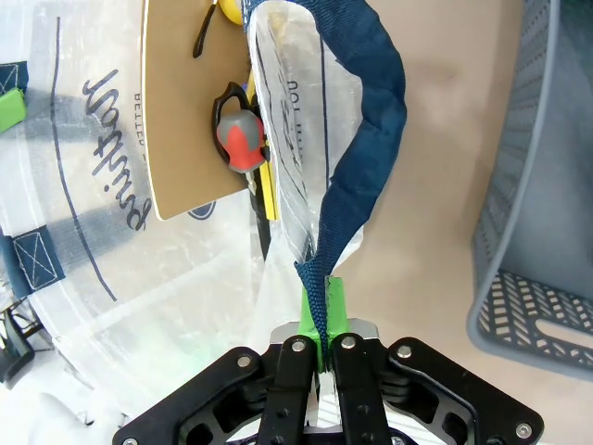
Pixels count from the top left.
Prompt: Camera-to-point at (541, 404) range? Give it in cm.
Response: 29.5 centimeters

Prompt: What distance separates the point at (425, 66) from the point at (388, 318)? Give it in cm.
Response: 25.7 centimeters

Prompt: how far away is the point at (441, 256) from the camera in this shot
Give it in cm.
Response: 30.5 centimeters

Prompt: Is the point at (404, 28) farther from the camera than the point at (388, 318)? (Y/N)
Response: N

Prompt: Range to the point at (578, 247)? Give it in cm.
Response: 24.3 centimeters

